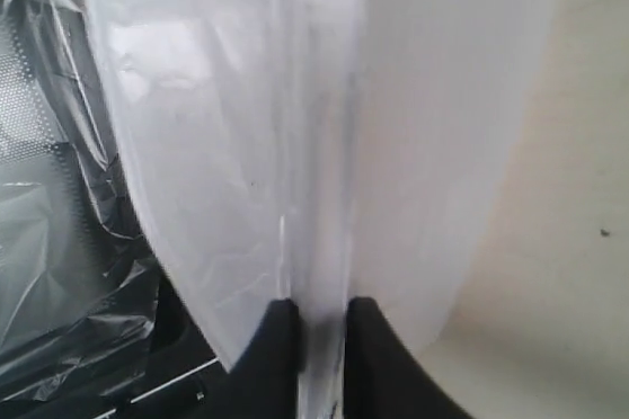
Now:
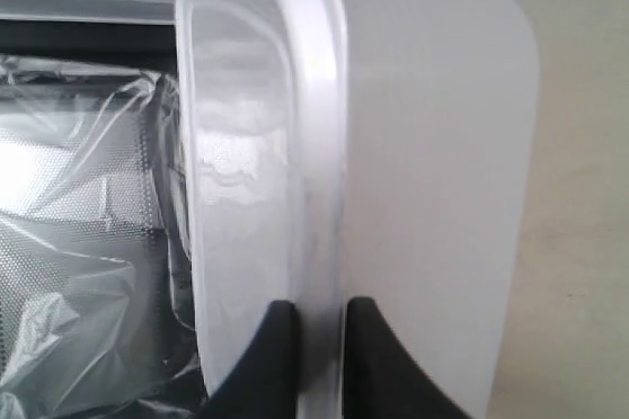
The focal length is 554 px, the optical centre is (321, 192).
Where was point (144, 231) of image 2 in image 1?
[48, 148]
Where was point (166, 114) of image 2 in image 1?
[35, 11]
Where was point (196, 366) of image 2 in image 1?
[140, 272]
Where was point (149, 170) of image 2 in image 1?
[35, 81]
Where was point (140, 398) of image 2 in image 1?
[90, 314]
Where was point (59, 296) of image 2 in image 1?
out of view
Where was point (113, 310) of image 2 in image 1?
[36, 235]
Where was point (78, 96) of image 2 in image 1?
out of view
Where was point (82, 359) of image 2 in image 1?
[17, 290]
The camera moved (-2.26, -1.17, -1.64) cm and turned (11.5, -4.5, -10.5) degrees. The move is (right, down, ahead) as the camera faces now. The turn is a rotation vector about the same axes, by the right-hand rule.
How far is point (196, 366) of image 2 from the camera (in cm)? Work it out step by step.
Match in image 1: (140, 272)
Lens distortion: small
Corrected for the turn = (140, 272) rotated by (-11.5, 4.5, 10.5) degrees = (158, 355)
Shift in x = 158 - 196 = -38 px
Pixels from centre = 158 - 321 = -163 px
Depth = (focal length · move right - pixels from centre · move ahead) / shift = (554 · (-2.26) - (-163) · (-1.64)) / (-38) = (-1252.04 - 267.32) / (-38) = -1519.36 / (-38) = 40.0 cm
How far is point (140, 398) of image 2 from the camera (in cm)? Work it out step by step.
Match in image 1: (90, 314)
Lens distortion: small
Corrected for the turn = (90, 314) rotated by (-11.5, 4.5, 10.5) degrees = (99, 388)
Shift in x = 99 - 140 = -41 px
Pixels from centre = 99 - 321 = -222 px
Depth = (focal length · move right - pixels from centre · move ahead) / shift = (554 · (-2.26) - (-222) · (-1.64)) / (-41) = (-1252.04 - 364.08) / (-41) = -1616.12 / (-41) = 39.4 cm
